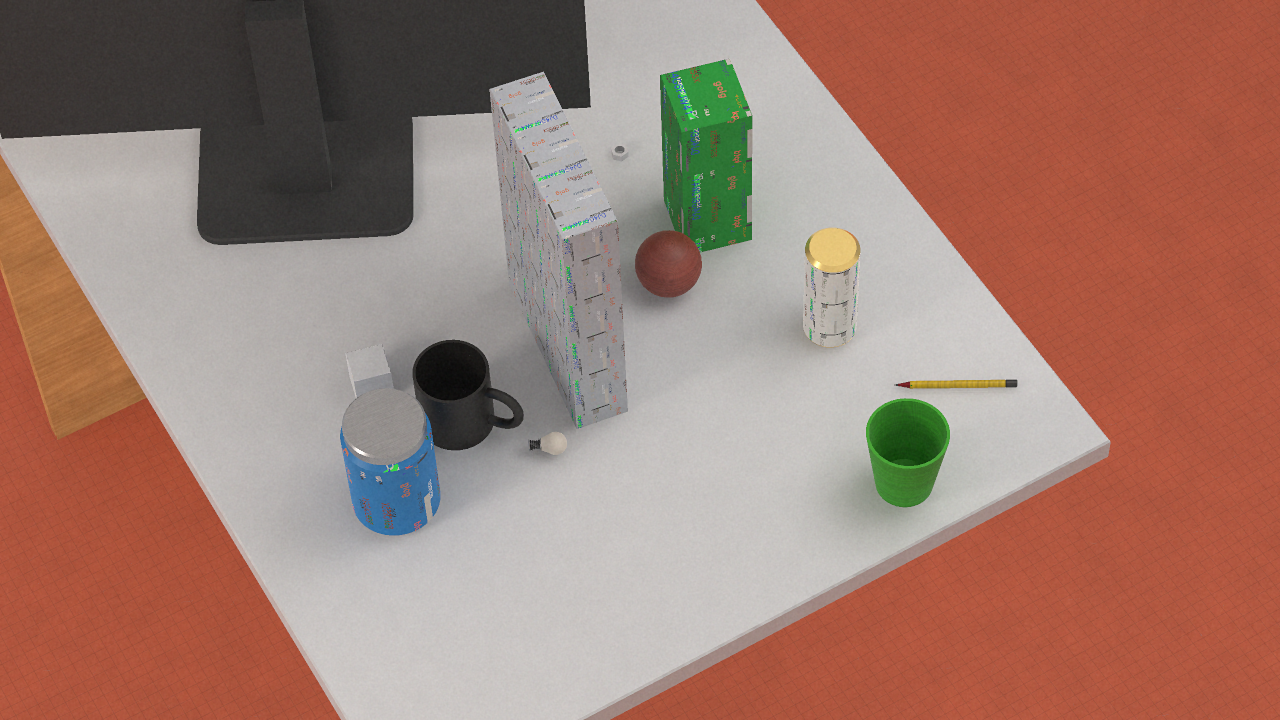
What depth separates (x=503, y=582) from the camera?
3055 mm

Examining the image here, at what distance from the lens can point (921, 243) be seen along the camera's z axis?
3267mm

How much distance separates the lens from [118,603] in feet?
12.82

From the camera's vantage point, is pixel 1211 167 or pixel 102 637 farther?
pixel 1211 167

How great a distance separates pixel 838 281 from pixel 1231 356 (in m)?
1.11

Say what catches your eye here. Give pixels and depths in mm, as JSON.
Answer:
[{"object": "mug", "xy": [459, 395], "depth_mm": 3172}, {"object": "cup", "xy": [906, 449], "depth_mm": 3107}]

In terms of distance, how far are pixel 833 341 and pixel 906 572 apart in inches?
30.71

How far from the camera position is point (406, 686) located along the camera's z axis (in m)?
3.00

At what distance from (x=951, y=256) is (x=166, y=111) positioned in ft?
2.62

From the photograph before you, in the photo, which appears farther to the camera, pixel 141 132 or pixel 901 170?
pixel 901 170

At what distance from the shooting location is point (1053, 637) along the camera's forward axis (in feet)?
12.62

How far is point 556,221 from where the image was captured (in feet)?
9.54

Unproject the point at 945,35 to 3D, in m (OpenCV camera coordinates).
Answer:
(0.412, -0.438, 4.378)

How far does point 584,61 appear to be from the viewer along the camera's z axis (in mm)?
3202

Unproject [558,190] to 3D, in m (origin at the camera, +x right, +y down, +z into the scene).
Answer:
(-0.073, -0.153, 2.927)

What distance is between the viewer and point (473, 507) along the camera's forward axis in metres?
3.10

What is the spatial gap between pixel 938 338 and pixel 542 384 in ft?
1.29
